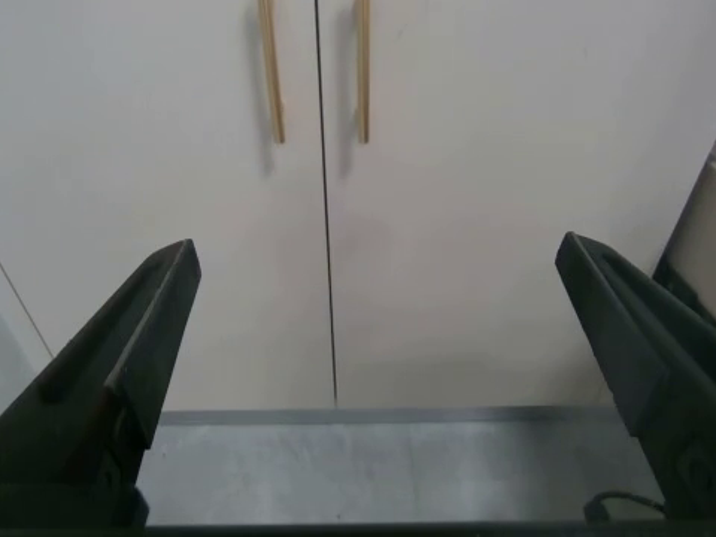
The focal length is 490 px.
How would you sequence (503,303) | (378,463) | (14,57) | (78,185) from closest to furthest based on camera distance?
(14,57), (78,185), (503,303), (378,463)

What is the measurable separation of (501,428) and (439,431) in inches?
4.09

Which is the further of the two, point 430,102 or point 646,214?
point 646,214

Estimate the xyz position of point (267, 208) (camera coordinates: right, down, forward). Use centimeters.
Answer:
(-9.3, -6.2, 50.7)

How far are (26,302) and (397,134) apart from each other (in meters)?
0.478

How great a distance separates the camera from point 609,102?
17.65 inches

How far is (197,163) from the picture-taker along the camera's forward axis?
0.473 m

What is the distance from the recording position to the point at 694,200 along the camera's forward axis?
51.4 cm

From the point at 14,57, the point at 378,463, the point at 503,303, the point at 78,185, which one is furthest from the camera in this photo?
the point at 378,463

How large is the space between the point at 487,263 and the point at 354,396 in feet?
0.928

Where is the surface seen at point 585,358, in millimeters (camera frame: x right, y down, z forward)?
(309, 123, 671)

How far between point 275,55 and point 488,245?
0.298 metres

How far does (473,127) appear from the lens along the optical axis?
45.9 cm

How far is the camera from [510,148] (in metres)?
0.473

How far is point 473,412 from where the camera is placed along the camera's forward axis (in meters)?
0.806

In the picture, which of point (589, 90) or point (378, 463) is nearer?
point (589, 90)

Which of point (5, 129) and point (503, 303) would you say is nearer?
point (5, 129)

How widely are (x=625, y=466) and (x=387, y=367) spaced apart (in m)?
0.422

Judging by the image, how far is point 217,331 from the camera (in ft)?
2.019

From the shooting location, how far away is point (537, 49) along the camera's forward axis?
1.371 ft

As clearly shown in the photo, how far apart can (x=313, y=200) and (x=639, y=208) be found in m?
0.341

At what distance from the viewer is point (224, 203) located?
0.501 meters

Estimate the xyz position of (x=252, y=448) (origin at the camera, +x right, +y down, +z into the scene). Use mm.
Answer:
(-168, 288, 780)
